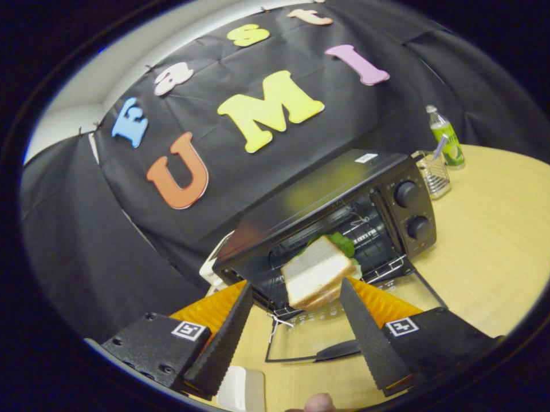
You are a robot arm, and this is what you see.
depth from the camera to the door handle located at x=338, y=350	16.9cm
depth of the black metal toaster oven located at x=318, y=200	23.5cm
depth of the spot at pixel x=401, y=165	18.1cm
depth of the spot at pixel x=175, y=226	79.9cm
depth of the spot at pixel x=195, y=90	65.2cm
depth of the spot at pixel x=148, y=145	73.1cm
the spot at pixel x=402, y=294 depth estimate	19.9cm
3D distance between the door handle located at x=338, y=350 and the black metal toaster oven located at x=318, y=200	24.5cm
